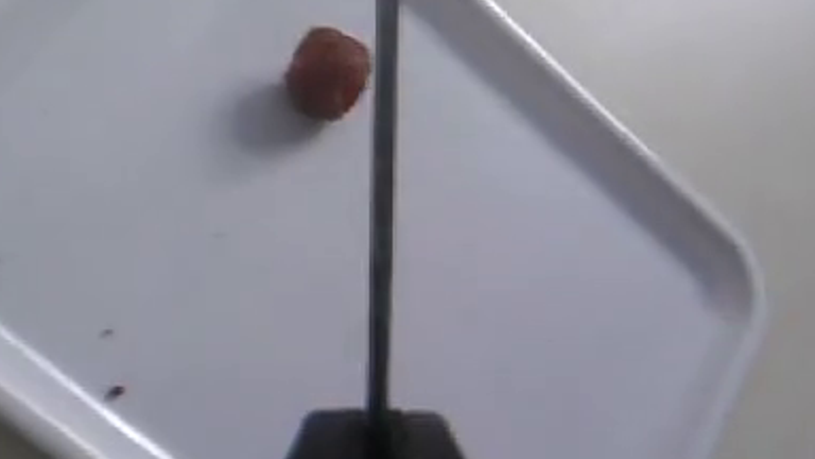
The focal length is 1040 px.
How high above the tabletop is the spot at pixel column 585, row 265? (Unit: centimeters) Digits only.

0.0

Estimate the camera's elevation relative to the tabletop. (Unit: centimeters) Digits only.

27.9

